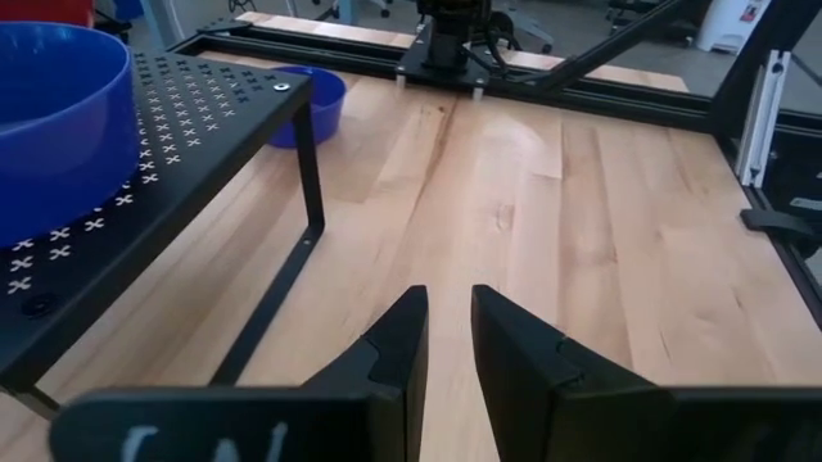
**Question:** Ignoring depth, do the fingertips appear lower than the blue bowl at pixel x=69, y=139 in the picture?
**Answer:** yes

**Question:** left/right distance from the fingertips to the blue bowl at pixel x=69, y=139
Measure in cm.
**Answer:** 13.3 to the left

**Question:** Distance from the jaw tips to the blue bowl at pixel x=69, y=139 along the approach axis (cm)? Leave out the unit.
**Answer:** 5.2

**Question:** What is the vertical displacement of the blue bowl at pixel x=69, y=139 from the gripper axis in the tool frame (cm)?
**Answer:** 3.8 up

